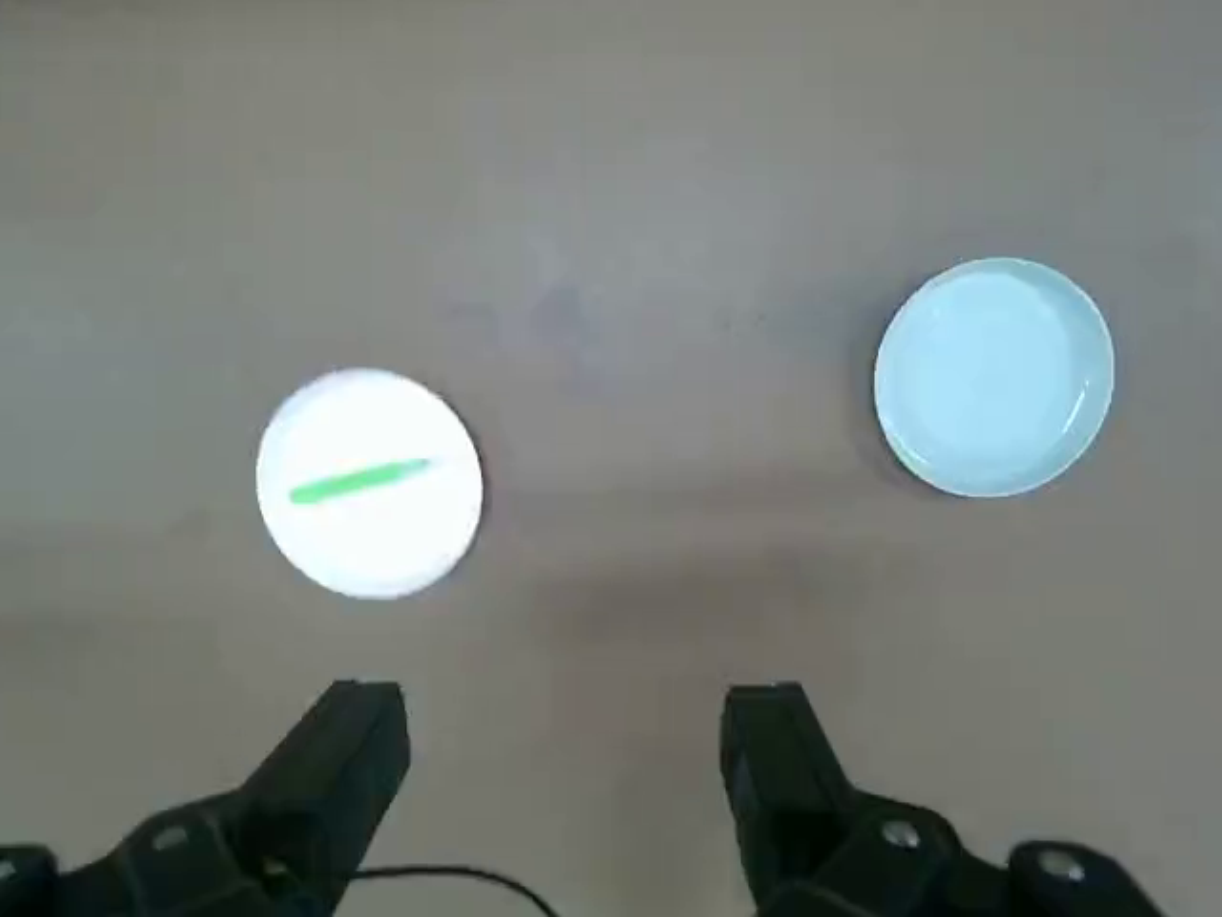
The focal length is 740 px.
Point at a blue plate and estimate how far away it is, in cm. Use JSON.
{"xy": [995, 371], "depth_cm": 57.9}
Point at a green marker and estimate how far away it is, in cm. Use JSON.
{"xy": [392, 472], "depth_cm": 59.9}
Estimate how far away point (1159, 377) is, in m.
0.581
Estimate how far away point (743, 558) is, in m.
0.607
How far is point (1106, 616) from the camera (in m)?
0.605
